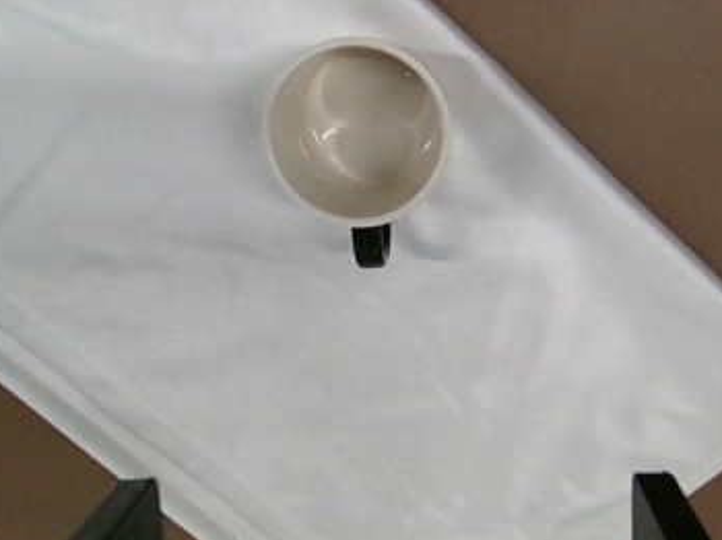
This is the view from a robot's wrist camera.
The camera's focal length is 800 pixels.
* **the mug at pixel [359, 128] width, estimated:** 10.3 centimeters
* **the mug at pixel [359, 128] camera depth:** 46.8 centimeters
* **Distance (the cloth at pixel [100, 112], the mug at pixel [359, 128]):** 15.6 centimeters
